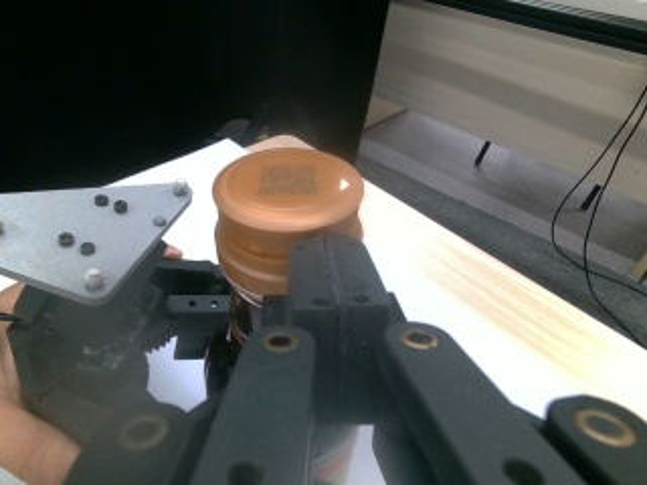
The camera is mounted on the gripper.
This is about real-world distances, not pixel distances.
If I drew a straight line from the spot at pixel [571, 279] to the spot at pixel [599, 275], how long would it be? Round it. Don't use digits.
=> ten centimetres
Where in the image can you see the round copper-brown cap?
=> [288, 211]
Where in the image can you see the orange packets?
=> not in view
